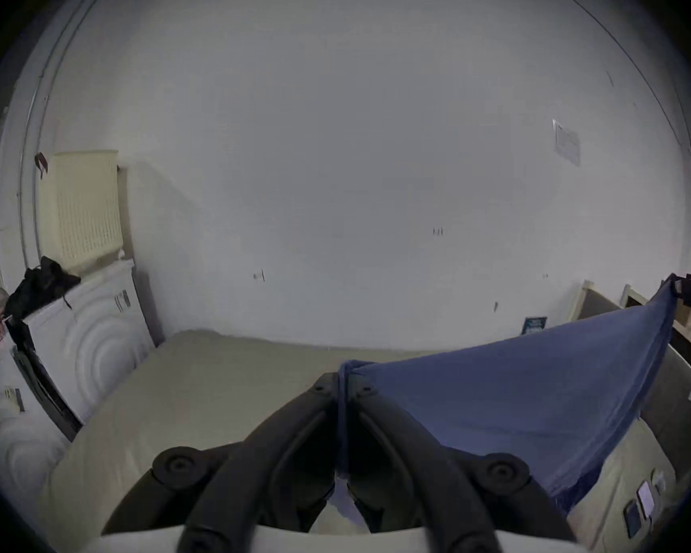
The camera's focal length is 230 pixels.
What is the true 3D distance from the spot at pixel x=281, y=402 to the spot at pixel x=334, y=297?
1) 82.6 centimeters
2) 20.2 centimeters
3) 167.0 centimeters
4) 40.8 centimeters
4) 40.8 centimeters
The spot at pixel x=450, y=172 — depth?
1) 67.4 centimeters
2) 321.1 centimeters
3) 701.1 centimeters
4) 147.1 centimeters
1) 67.4 centimeters
What's the distance from my viewpoint to the spot at pixel x=186, y=249?
1) 78.1 centimeters
2) 128.2 centimeters
3) 345.6 centimeters
4) 210.5 centimeters
1) 78.1 centimeters
